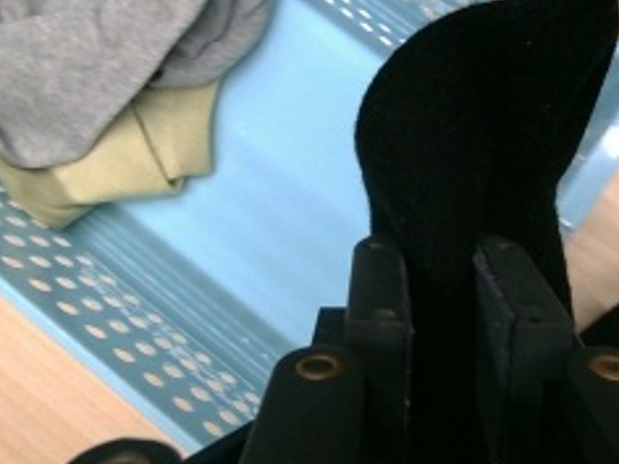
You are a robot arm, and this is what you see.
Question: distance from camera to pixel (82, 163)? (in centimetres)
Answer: 29.5 centimetres, roughly.

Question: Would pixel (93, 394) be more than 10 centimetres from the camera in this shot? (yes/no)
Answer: Yes.

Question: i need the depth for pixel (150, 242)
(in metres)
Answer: 0.305 metres or so.

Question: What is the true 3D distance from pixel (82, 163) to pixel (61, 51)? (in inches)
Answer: About 2.1 inches, straight-line.

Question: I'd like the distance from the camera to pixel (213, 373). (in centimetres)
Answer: About 26.7 centimetres.

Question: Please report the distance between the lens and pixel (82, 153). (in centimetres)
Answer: It's about 29.3 centimetres away.

